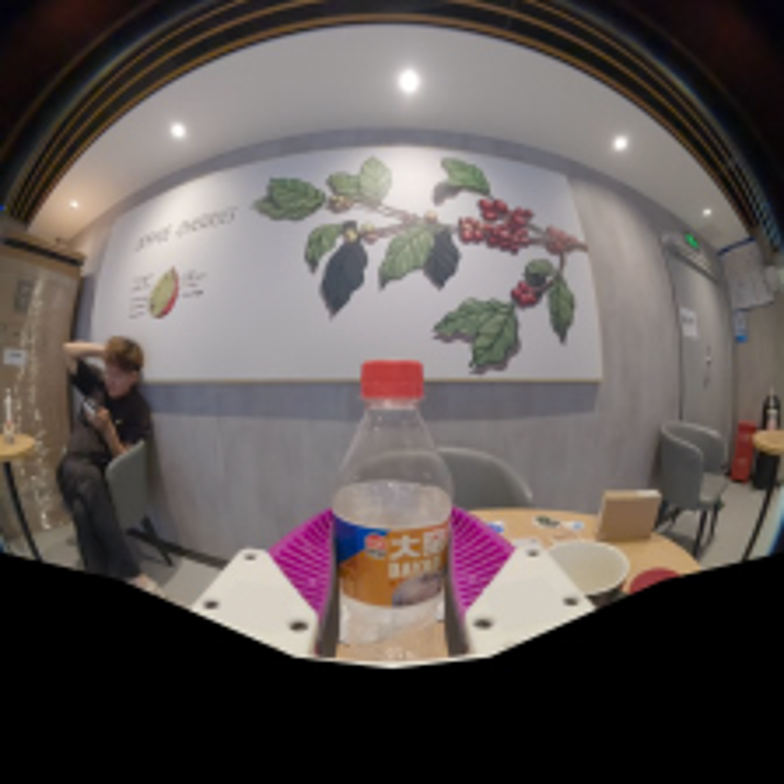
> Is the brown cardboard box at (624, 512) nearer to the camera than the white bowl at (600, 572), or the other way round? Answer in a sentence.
The white bowl is nearer the lens.
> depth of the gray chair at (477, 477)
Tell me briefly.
Approximately 107.0 cm.
